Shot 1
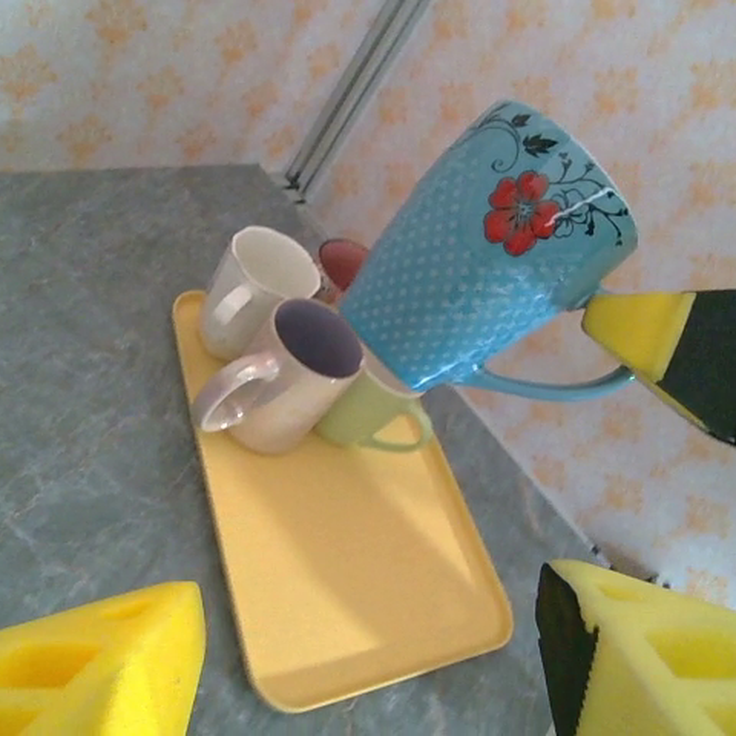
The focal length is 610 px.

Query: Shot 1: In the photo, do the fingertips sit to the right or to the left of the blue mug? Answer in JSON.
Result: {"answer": "left"}
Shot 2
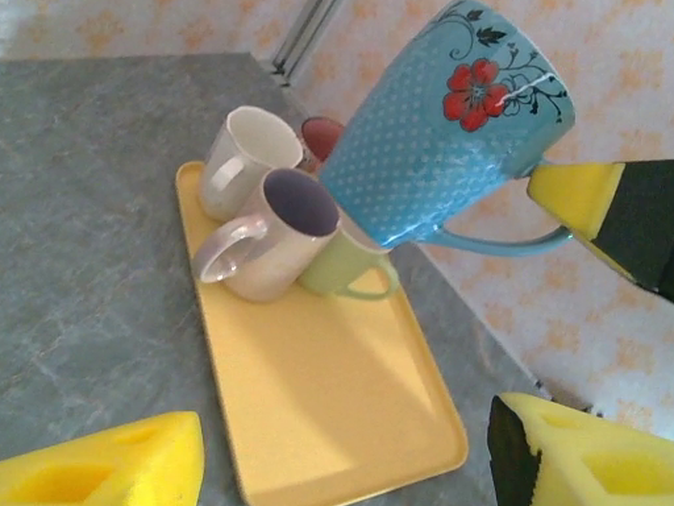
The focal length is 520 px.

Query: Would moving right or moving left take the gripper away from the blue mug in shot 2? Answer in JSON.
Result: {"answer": "left"}
